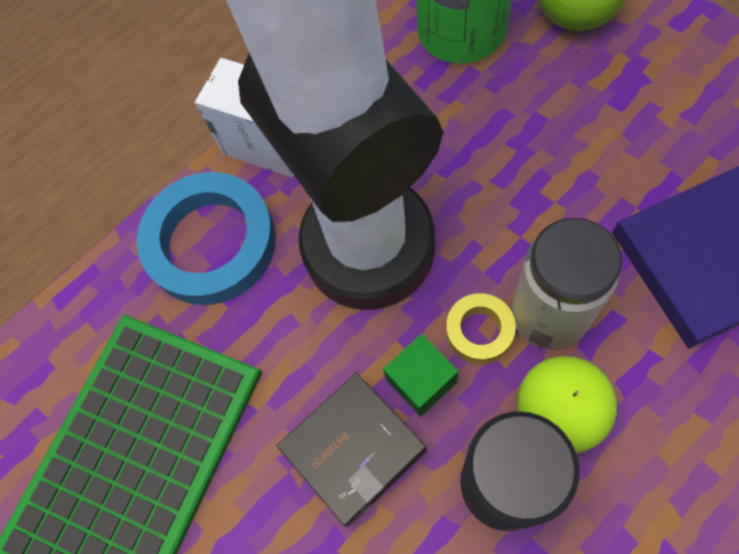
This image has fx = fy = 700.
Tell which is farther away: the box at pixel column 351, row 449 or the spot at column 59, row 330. spot at column 59, row 330
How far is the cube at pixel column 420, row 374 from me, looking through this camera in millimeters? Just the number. 520
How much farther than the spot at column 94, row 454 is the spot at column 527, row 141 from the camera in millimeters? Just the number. 84
